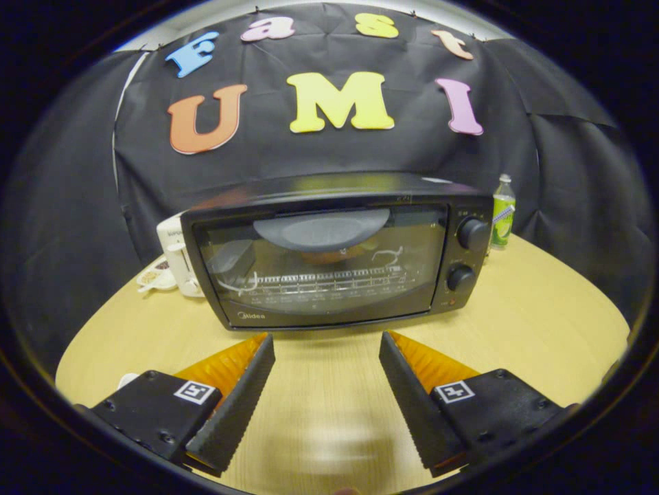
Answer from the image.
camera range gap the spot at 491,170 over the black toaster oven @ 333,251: 53.0 centimetres.
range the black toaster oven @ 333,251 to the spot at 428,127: 80.1 centimetres.
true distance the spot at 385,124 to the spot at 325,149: 25.1 centimetres.
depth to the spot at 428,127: 65.4 centimetres.
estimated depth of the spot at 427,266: 19.5 centimetres.
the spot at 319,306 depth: 20.5 centimetres.
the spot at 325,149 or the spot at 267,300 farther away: The spot at 325,149.
